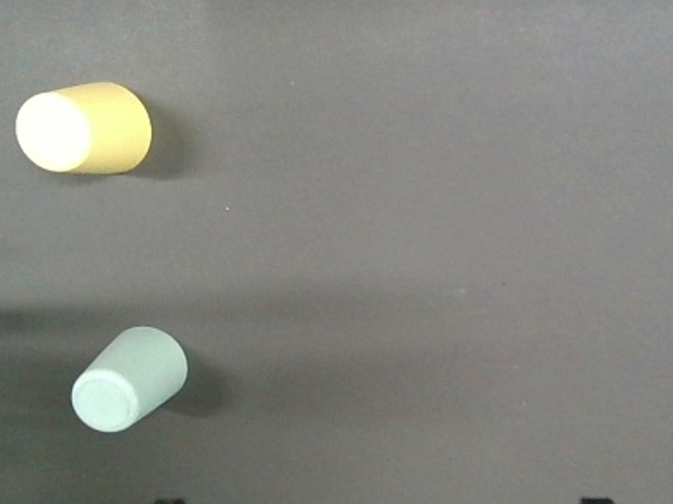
### Can you estimate how wide the cups @ column 131, row 381 actually is? No need to be exact. Reply in plain English. Not visible? Then just say missing.
My estimate is 7 centimeters.

